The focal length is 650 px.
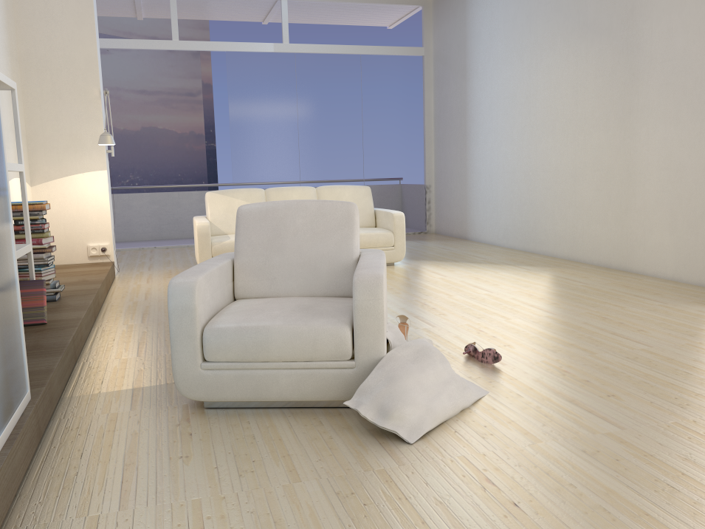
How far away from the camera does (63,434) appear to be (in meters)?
2.58

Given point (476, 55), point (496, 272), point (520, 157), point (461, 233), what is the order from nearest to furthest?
point (496, 272) < point (520, 157) < point (476, 55) < point (461, 233)

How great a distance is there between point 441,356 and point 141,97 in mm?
13340

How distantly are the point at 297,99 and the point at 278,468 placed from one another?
803 cm

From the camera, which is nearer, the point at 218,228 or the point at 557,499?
the point at 557,499

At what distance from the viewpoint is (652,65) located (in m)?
5.65

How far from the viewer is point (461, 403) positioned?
270 cm

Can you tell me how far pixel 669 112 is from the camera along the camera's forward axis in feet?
18.1

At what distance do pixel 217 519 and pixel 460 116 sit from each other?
26.7 feet

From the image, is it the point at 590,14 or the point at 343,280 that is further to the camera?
the point at 590,14

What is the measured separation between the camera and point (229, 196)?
704 centimetres

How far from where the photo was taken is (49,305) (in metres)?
4.42

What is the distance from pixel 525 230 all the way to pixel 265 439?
19.5 feet

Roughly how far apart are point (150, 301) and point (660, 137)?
4.52 meters

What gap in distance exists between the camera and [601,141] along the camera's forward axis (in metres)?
6.37

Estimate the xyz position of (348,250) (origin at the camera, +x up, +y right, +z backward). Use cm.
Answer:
(7, -2, -326)

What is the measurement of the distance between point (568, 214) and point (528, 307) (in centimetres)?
265

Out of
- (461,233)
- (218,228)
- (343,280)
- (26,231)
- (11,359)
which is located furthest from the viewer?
(461,233)

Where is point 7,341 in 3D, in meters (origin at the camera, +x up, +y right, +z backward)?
(-0.26, -1.17, -2.22)

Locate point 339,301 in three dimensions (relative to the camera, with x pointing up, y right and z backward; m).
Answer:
(-0.18, -0.06, -3.11)

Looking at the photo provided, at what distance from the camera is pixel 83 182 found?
21.4ft

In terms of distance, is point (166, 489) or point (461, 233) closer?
point (166, 489)

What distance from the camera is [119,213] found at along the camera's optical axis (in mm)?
10152
